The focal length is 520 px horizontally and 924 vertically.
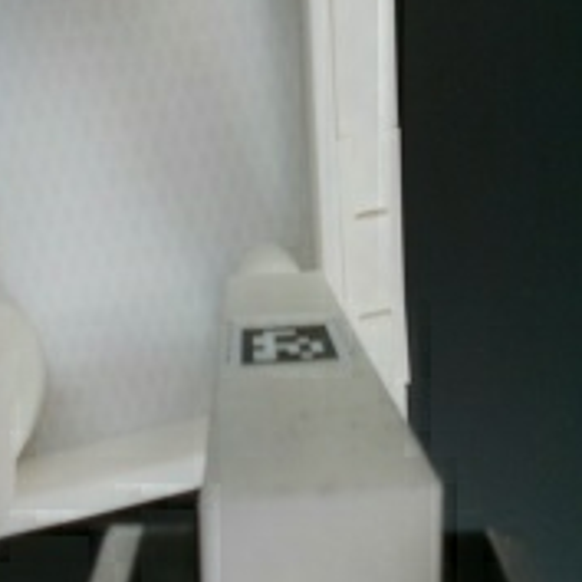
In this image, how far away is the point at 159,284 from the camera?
0.652ft

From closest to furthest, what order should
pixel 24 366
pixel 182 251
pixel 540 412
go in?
pixel 24 366, pixel 182 251, pixel 540 412

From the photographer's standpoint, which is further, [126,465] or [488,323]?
[488,323]

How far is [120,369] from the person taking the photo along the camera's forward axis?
0.200 meters

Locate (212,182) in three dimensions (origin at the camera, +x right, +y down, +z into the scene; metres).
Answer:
(-0.030, -0.023, 0.197)

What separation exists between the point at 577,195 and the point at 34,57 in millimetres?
213

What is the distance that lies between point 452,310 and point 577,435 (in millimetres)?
66

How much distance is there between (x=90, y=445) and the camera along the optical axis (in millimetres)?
200

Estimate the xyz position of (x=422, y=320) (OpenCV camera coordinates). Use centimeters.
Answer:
(5.4, 0.7, 21.4)

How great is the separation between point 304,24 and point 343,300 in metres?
0.057

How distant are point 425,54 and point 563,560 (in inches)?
5.52

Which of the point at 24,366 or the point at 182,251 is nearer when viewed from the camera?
the point at 24,366

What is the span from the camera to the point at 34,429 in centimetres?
19.8

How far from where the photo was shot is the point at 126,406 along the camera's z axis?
0.661ft

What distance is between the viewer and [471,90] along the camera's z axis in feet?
0.681

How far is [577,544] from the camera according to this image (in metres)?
0.233

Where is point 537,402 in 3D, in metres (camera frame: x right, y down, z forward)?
(0.105, 0.027, 0.224)

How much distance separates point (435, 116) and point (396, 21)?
0.026m

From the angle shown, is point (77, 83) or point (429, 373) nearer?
point (77, 83)

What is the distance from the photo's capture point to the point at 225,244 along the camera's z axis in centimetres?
20.0

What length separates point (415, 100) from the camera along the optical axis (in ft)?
0.674

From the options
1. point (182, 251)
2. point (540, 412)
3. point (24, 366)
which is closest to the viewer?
point (24, 366)

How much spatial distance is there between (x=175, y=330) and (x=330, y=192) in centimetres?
6.9
